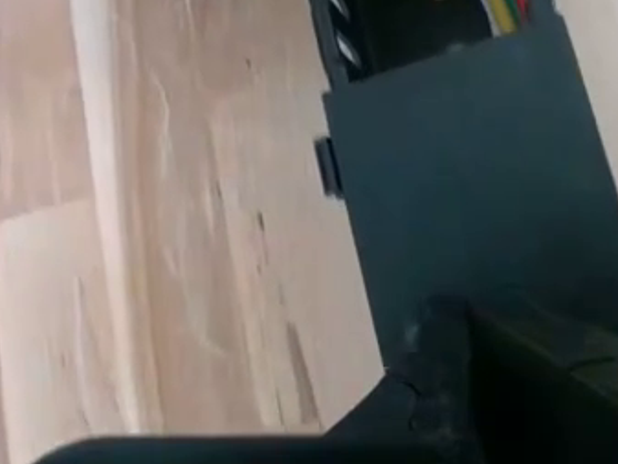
Taking the spot at pixel x=290, y=244 as the closer one, how much farther is the spot at pixel x=90, y=121?

Around 2.7cm

Taking the spot at pixel x=318, y=248 as the closer one, how much farther is the spot at pixel x=24, y=220?

Around 3.6cm

Taking the spot at pixel x=268, y=382 as the closer one, how much farther is the spot at pixel x=74, y=99?

Around 3.0cm

I'd like the distance from the camera to the spot at pixel x=198, y=37.

Around 17.8cm

How far is the spot at pixel x=90, y=121 to the spot at pixel x=268, y=382?

Around 9.4cm

